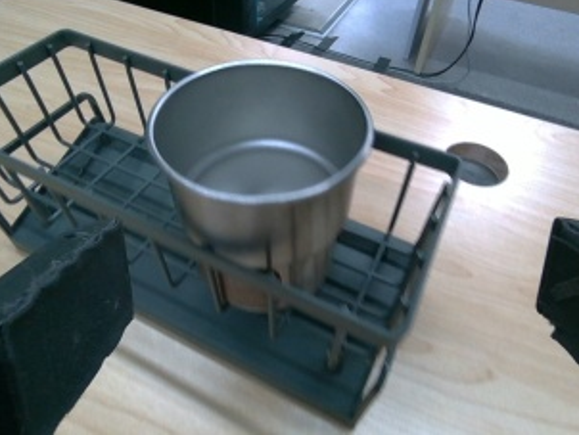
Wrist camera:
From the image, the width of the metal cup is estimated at 8cm.
